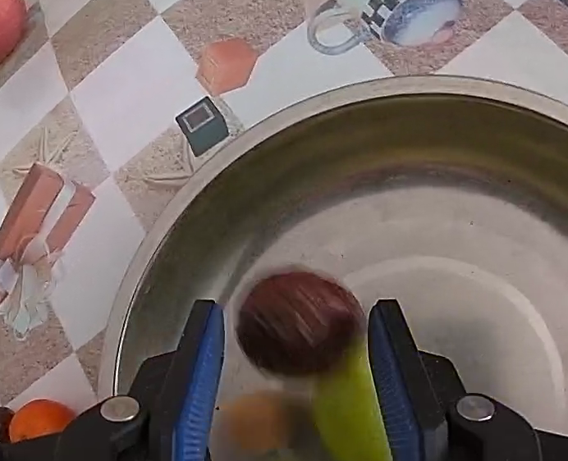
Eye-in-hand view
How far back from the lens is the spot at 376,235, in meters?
roughly 0.196 m
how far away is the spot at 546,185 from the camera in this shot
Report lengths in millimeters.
roughly 171 mm
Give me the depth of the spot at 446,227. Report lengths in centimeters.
roughly 18.8 cm
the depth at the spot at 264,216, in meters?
roughly 0.202 m
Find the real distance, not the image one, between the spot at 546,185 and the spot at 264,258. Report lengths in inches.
roughly 4.5 in
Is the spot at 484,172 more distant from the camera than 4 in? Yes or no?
yes
